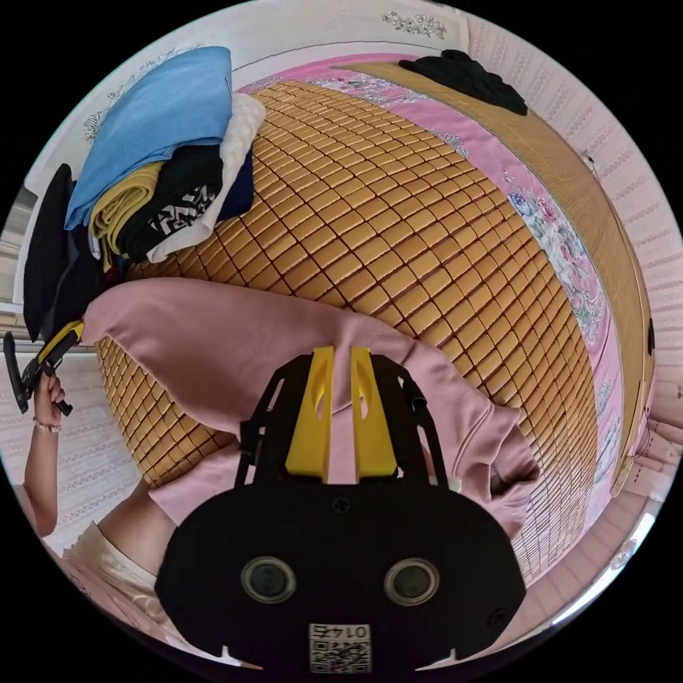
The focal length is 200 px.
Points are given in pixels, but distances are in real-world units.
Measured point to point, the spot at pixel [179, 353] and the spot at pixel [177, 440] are 11.3 cm apart.
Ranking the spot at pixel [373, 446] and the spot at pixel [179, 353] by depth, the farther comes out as the spot at pixel [179, 353].
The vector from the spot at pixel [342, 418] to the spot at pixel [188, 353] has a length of 18.4 cm.
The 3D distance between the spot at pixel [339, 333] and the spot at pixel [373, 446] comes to 12.6 cm.
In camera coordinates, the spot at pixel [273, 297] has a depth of 18.6 cm.
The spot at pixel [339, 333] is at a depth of 18.1 cm.
